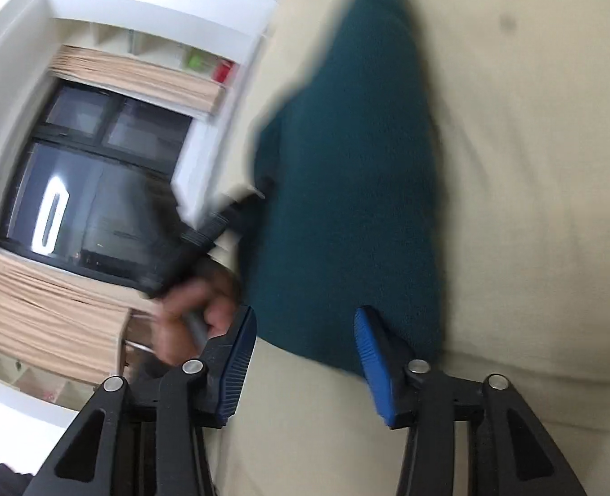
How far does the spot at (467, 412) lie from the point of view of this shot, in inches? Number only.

2.5

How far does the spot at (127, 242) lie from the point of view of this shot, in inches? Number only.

88.2

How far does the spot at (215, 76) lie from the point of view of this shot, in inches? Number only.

88.7

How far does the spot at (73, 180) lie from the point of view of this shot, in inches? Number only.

77.5

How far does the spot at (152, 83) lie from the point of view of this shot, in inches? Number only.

82.2

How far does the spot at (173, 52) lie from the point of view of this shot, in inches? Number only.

81.3

